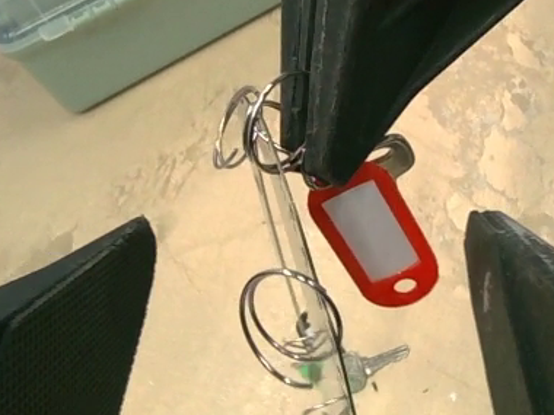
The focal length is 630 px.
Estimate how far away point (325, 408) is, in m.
0.387
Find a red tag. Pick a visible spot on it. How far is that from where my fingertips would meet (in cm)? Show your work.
Where the fingertips would meet: at (318, 223), depth ≈ 14.8 cm
Red tag: at (362, 216), depth ≈ 15.2 cm
Ahead = object depth − fingertip depth = 15.2 − 14.8 = 0.4 cm
Right of the fingertips ≈ 1.0 cm
Down from the fingertips ≈ -0.1 cm
Distance = √(ahead² + right² + down²) = √(0.4² + 1.0² + (-0.1)²) = 1.1 cm
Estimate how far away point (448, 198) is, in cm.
48.0
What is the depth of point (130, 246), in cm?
12.7
